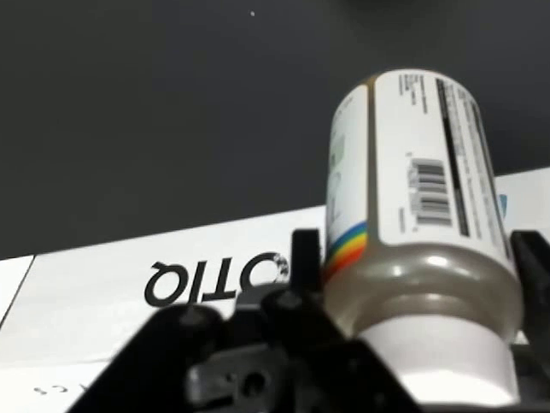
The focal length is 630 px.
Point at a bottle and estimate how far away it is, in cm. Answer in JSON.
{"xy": [422, 280], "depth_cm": 13.7}
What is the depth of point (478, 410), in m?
0.097
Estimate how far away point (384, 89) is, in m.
0.184
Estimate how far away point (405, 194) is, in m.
0.151
